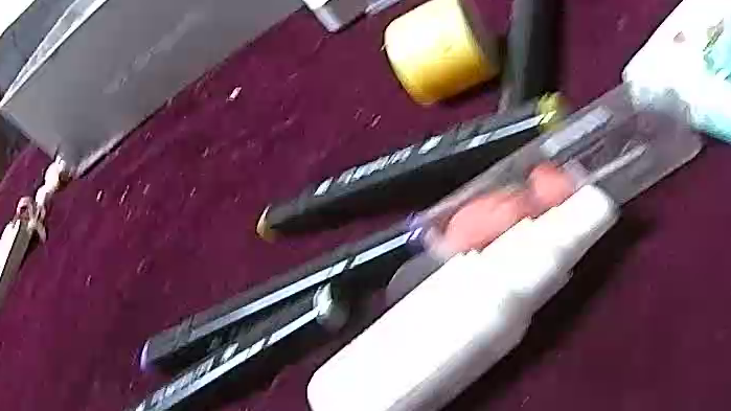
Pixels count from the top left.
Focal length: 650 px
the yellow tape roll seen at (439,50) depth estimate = 23.9 centimetres
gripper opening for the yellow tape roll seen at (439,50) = 3.8 centimetres
